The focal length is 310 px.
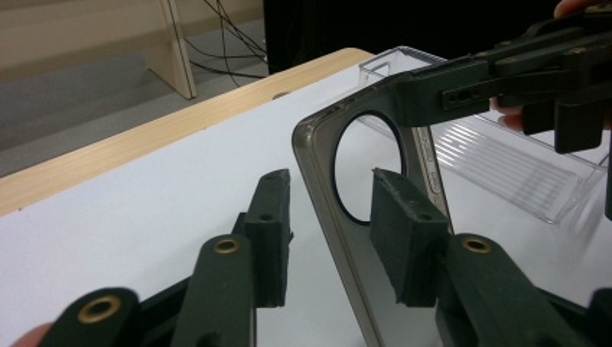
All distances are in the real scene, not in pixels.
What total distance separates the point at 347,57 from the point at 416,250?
1.954 feet

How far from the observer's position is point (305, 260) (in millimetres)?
263

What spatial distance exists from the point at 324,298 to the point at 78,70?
2452 mm

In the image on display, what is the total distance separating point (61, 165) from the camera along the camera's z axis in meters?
0.38

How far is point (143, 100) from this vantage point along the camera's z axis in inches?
69.28

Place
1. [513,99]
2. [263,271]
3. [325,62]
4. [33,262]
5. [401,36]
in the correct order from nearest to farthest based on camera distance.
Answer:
[263,271] < [513,99] < [33,262] < [325,62] < [401,36]

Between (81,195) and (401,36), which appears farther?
(401,36)

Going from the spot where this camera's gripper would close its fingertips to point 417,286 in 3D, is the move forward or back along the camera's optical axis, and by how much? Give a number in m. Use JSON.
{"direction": "back", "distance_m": 0.035}

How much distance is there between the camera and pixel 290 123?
1.358ft

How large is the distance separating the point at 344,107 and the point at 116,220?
0.27 meters

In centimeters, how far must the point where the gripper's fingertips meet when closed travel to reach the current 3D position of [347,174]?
23.2

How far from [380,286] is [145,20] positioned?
1634 millimetres

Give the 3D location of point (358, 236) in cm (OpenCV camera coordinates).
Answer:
(2.1, 2.5, 12.3)

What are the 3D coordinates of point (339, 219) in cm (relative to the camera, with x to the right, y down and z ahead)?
(1.3, 1.7, 11.7)

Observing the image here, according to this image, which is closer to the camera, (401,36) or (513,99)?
(513,99)

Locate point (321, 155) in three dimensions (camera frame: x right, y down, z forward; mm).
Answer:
(6, -6, 111)

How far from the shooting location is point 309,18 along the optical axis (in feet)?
4.50

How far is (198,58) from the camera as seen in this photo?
80.66 inches

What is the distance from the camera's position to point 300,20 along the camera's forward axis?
1.47m

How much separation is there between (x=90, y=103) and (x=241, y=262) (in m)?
2.07

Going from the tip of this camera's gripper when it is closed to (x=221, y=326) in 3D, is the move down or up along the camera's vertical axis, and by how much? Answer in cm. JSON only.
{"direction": "down", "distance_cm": 1.8}

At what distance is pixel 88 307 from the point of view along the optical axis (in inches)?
2.22

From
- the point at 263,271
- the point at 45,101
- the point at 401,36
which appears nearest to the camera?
the point at 263,271

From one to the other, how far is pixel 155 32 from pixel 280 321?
5.212ft

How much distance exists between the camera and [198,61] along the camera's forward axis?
204.3cm

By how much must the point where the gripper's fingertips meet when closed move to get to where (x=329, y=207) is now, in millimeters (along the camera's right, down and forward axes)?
(-1, 6, 3)

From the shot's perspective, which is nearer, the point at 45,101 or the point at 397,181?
the point at 397,181
